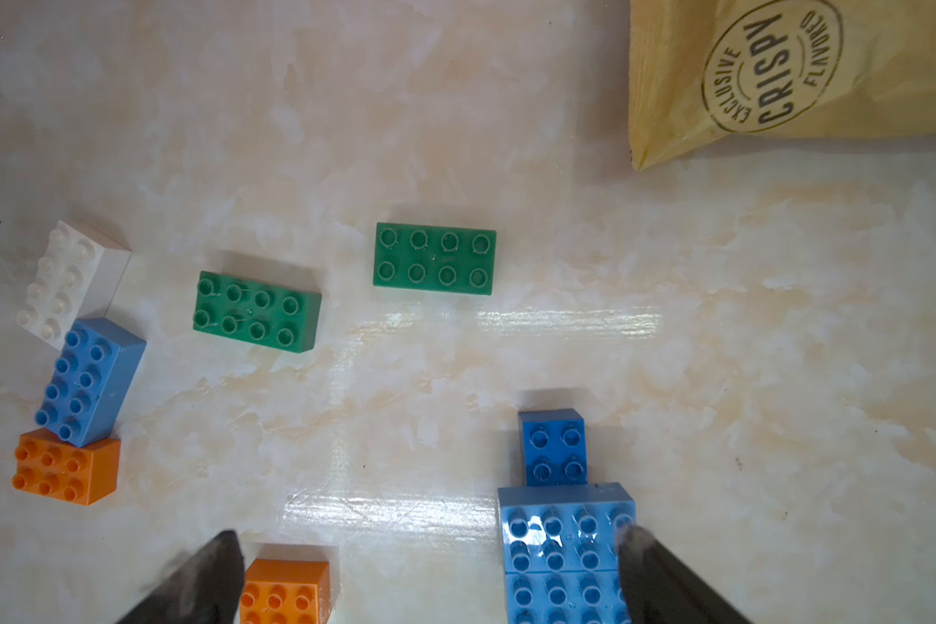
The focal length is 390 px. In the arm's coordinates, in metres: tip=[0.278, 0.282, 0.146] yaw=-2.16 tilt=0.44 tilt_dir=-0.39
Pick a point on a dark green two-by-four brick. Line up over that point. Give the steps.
Dark green two-by-four brick: at (244, 310)
Where the gripper would land: (448, 417)
Gap right in the image: about -0.114 m
Gap up in the image: about 0.057 m
Image right, in the arm's axes = (cos(yaw), sin(yaw)) = (cos(-2.16), sin(-2.16)) = (-0.556, -0.831)
Image up, in the arm's axes = (-sin(yaw), cos(yaw)) = (0.831, -0.556)
Move = gap right * image right + gap up * image up = -0.114 * (-0.556, -0.831) + 0.057 * (0.831, -0.556) = (0.111, 0.063) m
Goal = tip + move = (0.278, 0.282) + (0.111, 0.063) = (0.389, 0.345) m
Distance to move = sqrt(0.111^2 + 0.063^2) = 0.128 m
Already lined up (within 0.02 m)? 0.128 >= 0.02, so no
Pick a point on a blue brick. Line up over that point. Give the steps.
Blue brick: at (101, 354)
Where the gripper would land: (448, 417)
Gap right in the image: about -0.203 m
Gap up in the image: about 0.033 m
Image right, in the arm's axes = (cos(yaw), sin(yaw)) = (cos(-2.16), sin(-2.16)) = (-0.556, -0.831)
Image up, in the arm's axes = (-sin(yaw), cos(yaw)) = (0.831, -0.556)
Move = gap right * image right + gap up * image up = -0.203 * (-0.556, -0.831) + 0.033 * (0.831, -0.556) = (0.140, 0.150) m
Goal = tip + move = (0.278, 0.282) + (0.140, 0.150) = (0.418, 0.432) m
Distance to move = sqrt(0.140^2 + 0.150^2) = 0.205 m
Already lined up (within 0.02 m)? 0.205 >= 0.02, so no
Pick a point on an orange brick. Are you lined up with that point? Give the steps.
Orange brick: at (66, 472)
Where the gripper would land: (448, 417)
Gap right in the image: about -0.226 m
Gap up in the image: about -0.033 m
Image right, in the arm's axes = (cos(yaw), sin(yaw)) = (cos(-2.16), sin(-2.16)) = (-0.556, -0.831)
Image up, in the arm's axes = (-sin(yaw), cos(yaw)) = (0.831, -0.556)
Move = gap right * image right + gap up * image up = -0.226 * (-0.556, -0.831) + (-0.033) * (0.831, -0.556) = (0.098, 0.206) m
Goal = tip + move = (0.278, 0.282) + (0.098, 0.206) = (0.376, 0.488) m
Distance to move = sqrt(0.098^2 + 0.206^2) = 0.228 m
Lined up (within 0.02 m)? 0.228 >= 0.02, so no
